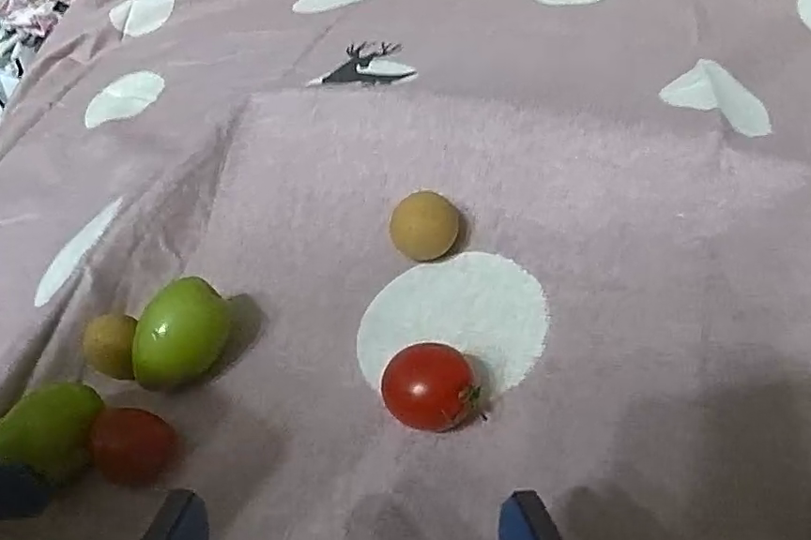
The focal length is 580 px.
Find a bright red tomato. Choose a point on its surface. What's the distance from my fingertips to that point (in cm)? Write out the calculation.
Where the fingertips would meet: pixel (365, 513), depth ≈ 12.9 cm
Bright red tomato: pixel (432, 392), depth ≈ 16.7 cm
Ahead = object depth - fingertip depth = 16.7 - 12.9 = 3.8 cm
Right of the fingertips ≈ 2.0 cm
Down from the fingertips ≈ -2.6 cm
Straight-line distance = √(ahead² + right² + down²) = √(3.8² + 2.0² + (-2.6)²) = 5.0 cm
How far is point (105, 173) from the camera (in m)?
0.318
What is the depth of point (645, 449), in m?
0.146
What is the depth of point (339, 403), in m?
0.197
